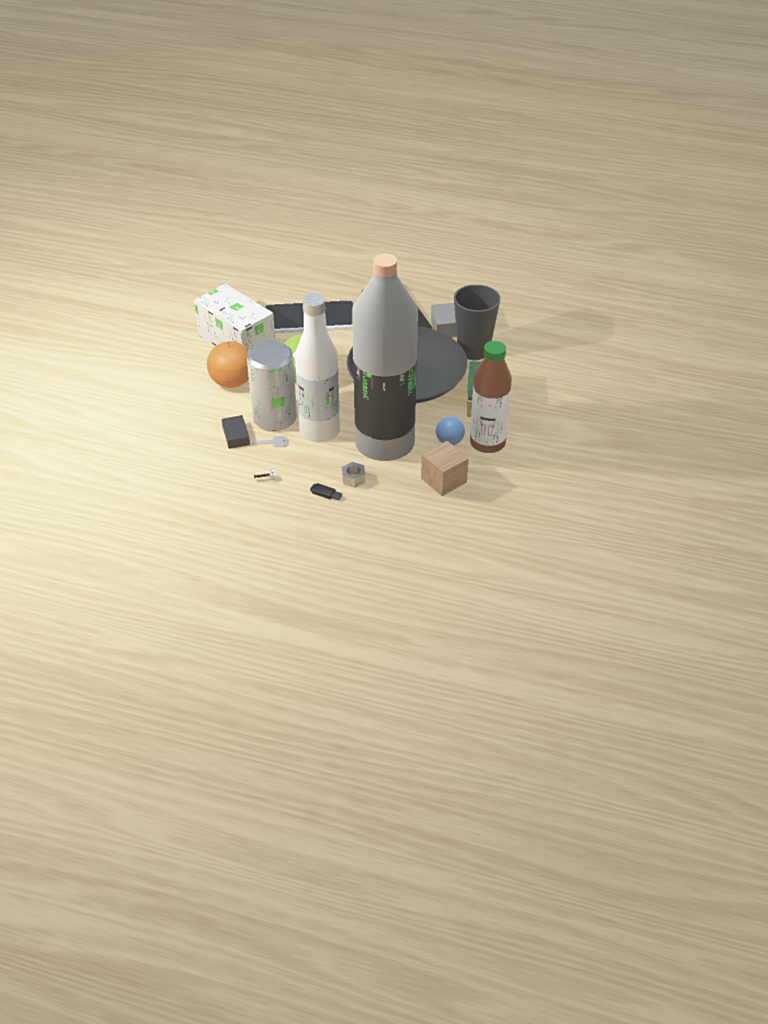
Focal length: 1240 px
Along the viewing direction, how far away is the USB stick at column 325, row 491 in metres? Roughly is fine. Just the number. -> 1.7
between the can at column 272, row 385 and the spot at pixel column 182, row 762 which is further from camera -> can at column 272, row 385
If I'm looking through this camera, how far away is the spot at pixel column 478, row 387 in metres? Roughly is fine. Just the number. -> 1.7
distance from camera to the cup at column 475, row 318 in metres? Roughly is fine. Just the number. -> 1.9
